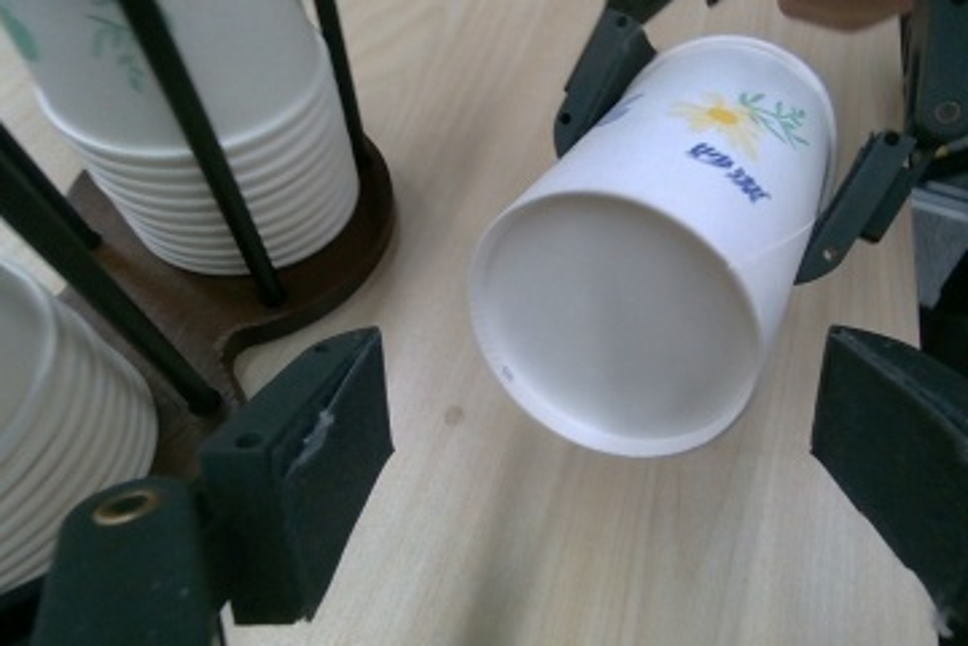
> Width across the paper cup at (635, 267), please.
Just about 0.048 m.
